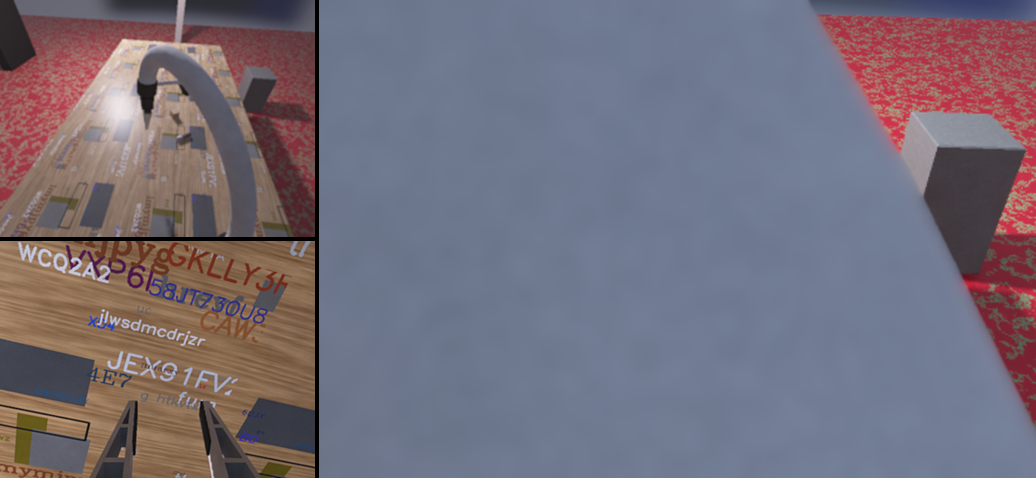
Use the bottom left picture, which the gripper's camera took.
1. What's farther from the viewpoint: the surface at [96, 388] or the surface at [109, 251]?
surface at [96, 388]
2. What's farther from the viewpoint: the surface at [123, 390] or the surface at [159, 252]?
surface at [123, 390]
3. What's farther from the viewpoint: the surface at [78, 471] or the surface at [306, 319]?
surface at [78, 471]
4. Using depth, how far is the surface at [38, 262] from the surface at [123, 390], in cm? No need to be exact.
17
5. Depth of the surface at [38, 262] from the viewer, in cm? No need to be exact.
29
